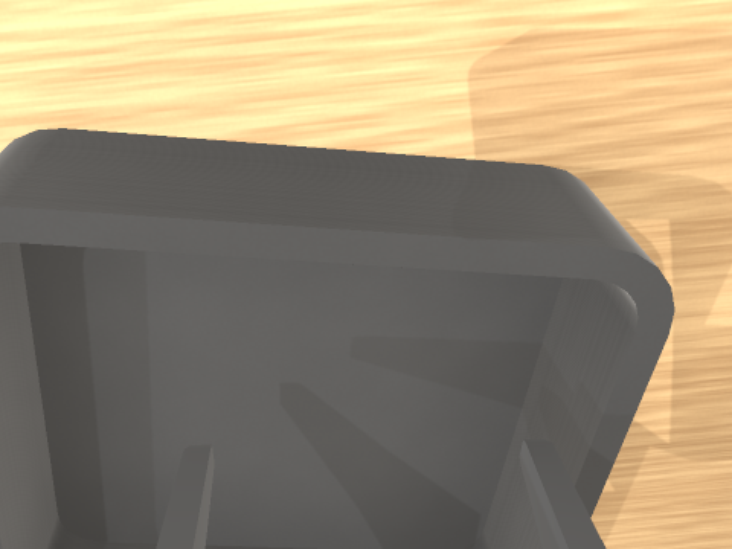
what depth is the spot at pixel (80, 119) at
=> 142 mm
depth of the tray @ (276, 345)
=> 172 mm
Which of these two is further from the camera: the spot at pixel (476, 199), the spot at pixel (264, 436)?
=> The spot at pixel (264, 436)
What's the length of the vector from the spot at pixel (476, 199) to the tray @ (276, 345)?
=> 64 mm
